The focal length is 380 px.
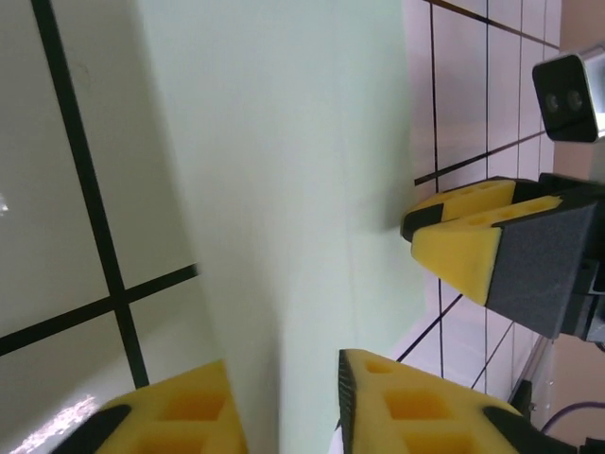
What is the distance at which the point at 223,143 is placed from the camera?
0.12m

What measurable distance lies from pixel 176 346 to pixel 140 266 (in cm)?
2.8

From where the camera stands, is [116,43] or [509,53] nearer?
[116,43]

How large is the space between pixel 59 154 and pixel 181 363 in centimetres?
6.7

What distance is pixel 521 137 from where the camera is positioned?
0.38 meters

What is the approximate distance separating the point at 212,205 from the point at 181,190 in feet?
0.04

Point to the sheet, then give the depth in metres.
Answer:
[285,142], 0.137 metres

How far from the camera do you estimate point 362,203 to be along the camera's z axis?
17.8cm

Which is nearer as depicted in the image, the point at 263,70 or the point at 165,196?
the point at 165,196

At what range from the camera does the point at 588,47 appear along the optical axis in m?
0.16

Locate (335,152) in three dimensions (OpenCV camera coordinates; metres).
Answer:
(0.015, -0.032, 0.159)

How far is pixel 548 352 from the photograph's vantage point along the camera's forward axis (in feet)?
2.06

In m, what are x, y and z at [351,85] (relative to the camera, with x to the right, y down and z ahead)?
(0.022, -0.063, 0.163)

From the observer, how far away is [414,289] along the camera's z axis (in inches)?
8.93

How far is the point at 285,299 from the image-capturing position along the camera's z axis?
144 millimetres

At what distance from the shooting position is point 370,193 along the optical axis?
0.597 feet

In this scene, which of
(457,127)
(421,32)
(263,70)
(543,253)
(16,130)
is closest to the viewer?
(16,130)

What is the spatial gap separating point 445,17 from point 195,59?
186 mm
